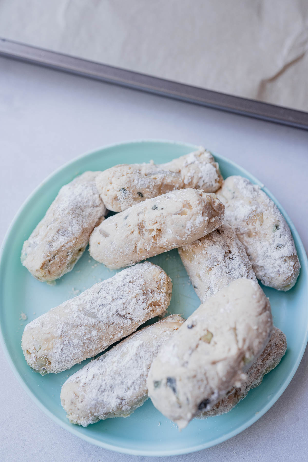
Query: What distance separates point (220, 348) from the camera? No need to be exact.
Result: 25 cm
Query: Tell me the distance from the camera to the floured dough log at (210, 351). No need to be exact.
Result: 25 cm
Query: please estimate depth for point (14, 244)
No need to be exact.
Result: 35 cm
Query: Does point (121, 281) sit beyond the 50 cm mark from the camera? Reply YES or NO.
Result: NO
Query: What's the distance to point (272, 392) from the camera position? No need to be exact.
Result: 32 cm
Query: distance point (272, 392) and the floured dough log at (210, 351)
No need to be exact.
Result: 10 cm
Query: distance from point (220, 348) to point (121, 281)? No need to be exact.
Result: 9 cm
